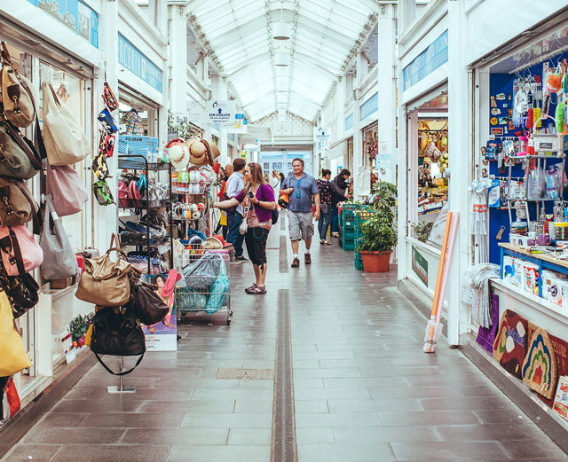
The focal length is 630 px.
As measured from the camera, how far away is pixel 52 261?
3.53 m

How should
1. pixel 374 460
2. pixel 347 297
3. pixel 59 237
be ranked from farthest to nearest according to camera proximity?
pixel 347 297
pixel 59 237
pixel 374 460

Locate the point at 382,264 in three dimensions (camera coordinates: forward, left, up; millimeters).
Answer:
(8984, -1417, -483)

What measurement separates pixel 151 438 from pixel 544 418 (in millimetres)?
2079

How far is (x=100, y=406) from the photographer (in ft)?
12.4

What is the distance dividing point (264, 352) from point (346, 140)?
503 inches

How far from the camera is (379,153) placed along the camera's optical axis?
9.88 metres

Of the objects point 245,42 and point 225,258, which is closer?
point 225,258

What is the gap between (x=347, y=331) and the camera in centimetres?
560

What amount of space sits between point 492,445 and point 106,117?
12.1 feet

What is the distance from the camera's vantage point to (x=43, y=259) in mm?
3225

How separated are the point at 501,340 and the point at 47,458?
2.83 m

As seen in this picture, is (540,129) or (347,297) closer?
(540,129)

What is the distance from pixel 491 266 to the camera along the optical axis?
4.66 metres

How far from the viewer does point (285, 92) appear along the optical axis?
28281mm

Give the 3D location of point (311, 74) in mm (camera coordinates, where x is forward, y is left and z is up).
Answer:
(21344, -951, 5345)

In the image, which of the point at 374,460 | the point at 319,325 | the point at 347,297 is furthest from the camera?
the point at 347,297

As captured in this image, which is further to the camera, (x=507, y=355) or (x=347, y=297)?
(x=347, y=297)

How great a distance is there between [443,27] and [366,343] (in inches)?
117

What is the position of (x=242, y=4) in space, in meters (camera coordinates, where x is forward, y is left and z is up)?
(13.31, 0.88, 4.80)

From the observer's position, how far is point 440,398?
3852mm

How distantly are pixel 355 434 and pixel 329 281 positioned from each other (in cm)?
495

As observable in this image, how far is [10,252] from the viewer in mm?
2980
